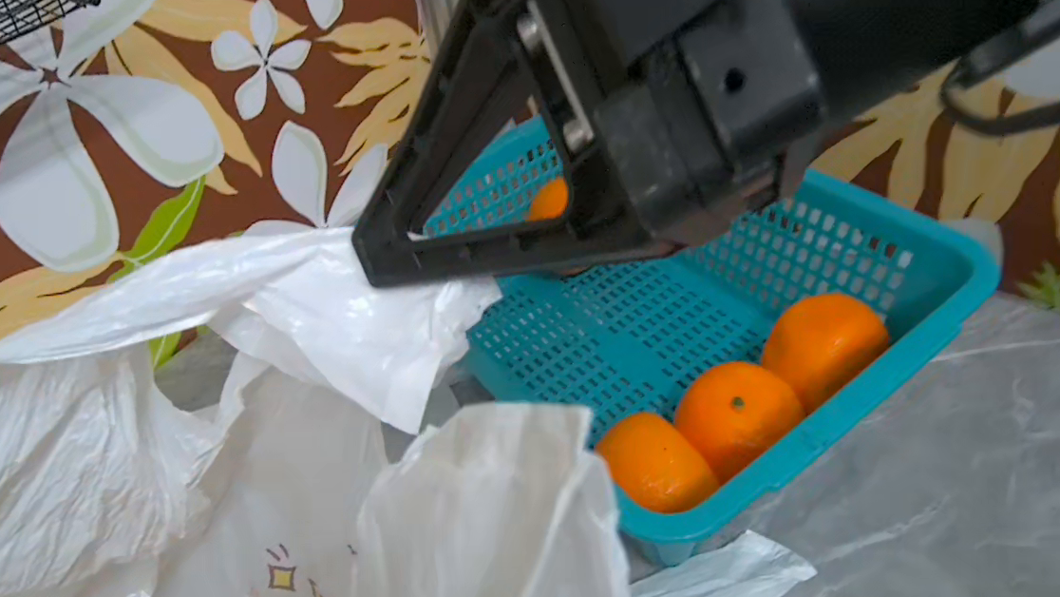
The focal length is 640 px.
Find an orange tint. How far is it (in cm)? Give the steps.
Pixel: (825, 340)
Endpoints: (784, 379), (863, 304)
Span in pixels = sqrt((863 - 784)^2 + (379 - 304)^2) = 109 px
True span ≈ 6.3 cm
Distance = focal length * true span / span in pixels = 640 * 6.3 / 109 = 37.0 cm
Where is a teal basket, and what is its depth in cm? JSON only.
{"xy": [604, 337], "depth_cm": 50.3}
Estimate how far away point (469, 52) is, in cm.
13.0
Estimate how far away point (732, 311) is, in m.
0.499
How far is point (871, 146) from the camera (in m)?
0.518
